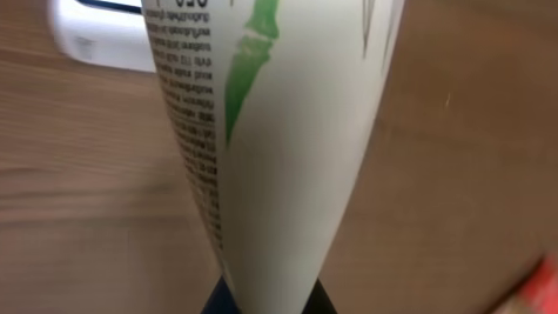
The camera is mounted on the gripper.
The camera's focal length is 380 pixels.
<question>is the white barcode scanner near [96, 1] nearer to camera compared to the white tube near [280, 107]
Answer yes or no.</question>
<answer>No</answer>
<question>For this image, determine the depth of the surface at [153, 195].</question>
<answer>About 13.0 inches.</answer>
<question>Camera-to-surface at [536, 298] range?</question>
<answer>Somewhere near 15.3 inches.</answer>
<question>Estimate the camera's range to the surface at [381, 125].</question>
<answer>Looks like 15.3 inches.</answer>
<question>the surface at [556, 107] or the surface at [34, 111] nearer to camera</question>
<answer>Looks like the surface at [34, 111].</answer>
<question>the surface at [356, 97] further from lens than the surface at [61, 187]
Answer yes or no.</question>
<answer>No</answer>
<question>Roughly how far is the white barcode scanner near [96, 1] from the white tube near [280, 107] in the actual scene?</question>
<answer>I get 11.1 inches.</answer>
